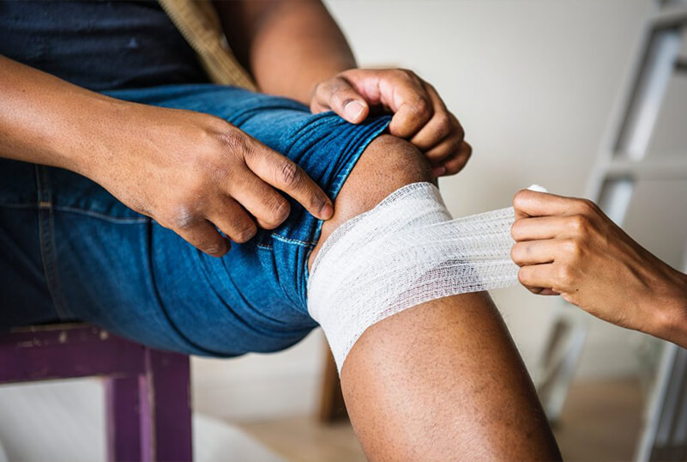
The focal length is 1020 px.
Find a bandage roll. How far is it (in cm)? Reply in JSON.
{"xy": [404, 263], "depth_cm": 76.9}
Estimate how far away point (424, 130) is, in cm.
87.6
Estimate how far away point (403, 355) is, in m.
0.732
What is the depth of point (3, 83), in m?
0.848
